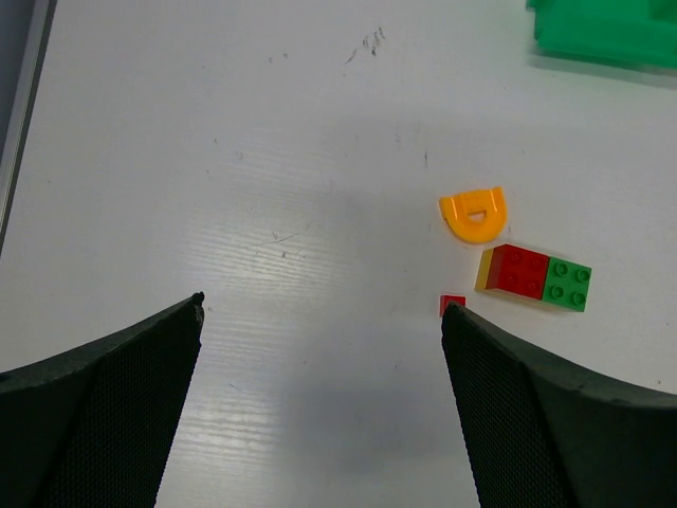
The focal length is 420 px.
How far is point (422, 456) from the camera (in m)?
0.298
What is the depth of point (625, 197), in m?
0.333
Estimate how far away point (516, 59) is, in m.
0.341
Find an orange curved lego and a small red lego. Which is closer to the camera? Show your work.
Orange curved lego: pixel (485, 201), depth ≈ 31.7 cm
Small red lego: pixel (518, 270), depth ≈ 28.0 cm
Depths: 28.0 < 31.7
Answer: small red lego
